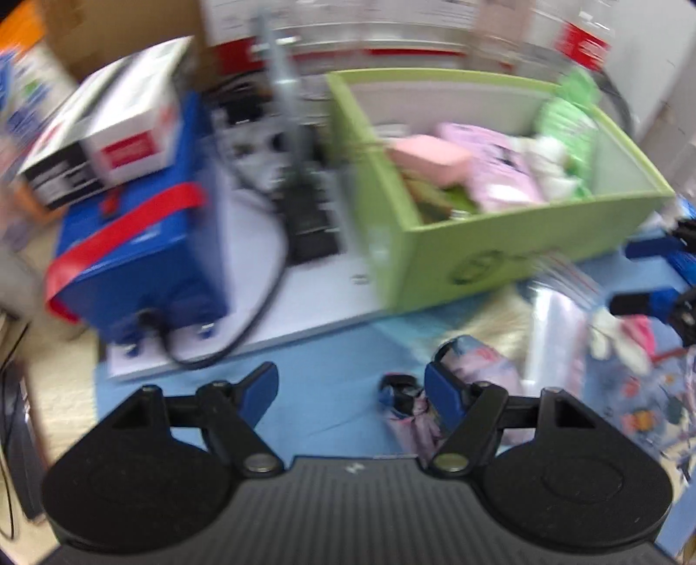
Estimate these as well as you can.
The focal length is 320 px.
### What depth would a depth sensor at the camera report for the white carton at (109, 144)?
0.122 meters

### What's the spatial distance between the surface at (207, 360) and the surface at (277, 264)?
0.082 meters

